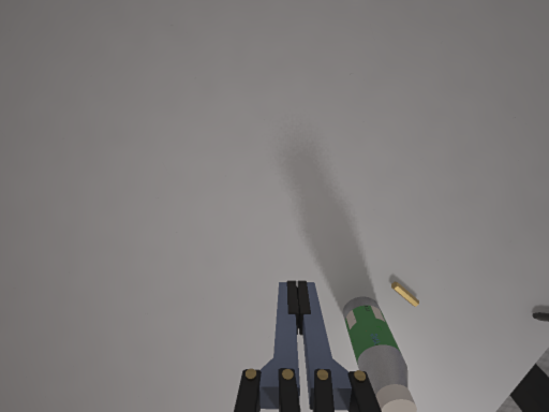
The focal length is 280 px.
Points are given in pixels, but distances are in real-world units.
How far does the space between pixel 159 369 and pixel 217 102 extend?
0.36m

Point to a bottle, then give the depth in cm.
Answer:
(379,354), 26.6 cm

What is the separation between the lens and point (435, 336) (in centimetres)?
36.2

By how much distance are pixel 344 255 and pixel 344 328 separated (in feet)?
0.35

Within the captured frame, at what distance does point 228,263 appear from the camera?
324 millimetres

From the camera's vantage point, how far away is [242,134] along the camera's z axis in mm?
270

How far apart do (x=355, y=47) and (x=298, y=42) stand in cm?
4.9

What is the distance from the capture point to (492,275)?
32.6cm

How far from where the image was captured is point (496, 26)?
0.770 feet

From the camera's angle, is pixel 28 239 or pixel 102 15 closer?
pixel 102 15

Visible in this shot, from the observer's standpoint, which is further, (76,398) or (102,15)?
(76,398)

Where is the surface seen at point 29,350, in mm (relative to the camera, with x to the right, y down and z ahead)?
(-330, 194, 379)

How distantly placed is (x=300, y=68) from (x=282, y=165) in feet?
0.29

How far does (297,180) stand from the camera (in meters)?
0.29

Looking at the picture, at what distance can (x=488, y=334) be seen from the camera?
35.9 cm

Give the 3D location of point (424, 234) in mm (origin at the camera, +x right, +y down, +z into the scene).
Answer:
(163, 31, 308)

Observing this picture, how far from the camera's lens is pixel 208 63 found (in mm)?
248

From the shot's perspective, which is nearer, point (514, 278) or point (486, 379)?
point (514, 278)
